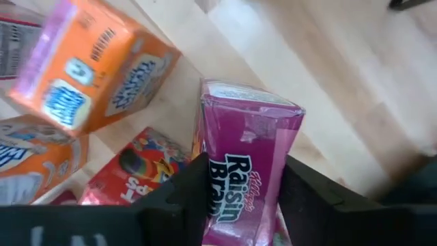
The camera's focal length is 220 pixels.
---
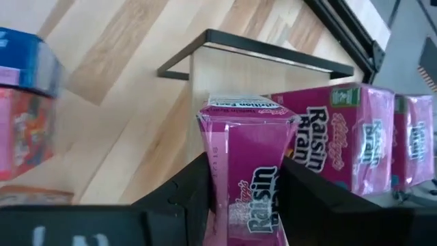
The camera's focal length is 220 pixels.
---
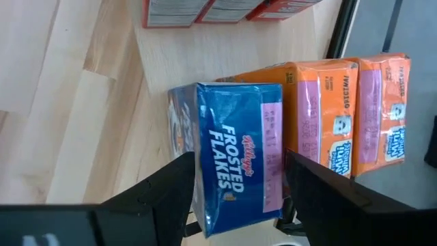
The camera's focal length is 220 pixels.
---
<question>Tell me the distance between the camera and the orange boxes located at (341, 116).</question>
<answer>About 11.2 centimeters.</answer>
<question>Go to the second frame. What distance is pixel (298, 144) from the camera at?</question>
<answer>Pixel (298, 144) sits about 16.1 centimeters away.</answer>
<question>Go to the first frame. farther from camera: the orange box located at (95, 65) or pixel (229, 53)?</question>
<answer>Pixel (229, 53) sits farther back.</answer>
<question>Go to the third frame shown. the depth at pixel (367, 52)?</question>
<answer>I'd say 156.2 centimeters.</answer>
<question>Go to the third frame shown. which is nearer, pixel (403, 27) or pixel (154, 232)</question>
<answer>It's pixel (154, 232).</answer>
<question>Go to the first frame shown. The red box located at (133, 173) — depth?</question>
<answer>Close to 16.1 centimeters.</answer>
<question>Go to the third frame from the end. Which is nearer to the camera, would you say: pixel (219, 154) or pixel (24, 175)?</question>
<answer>That would be pixel (219, 154).</answer>
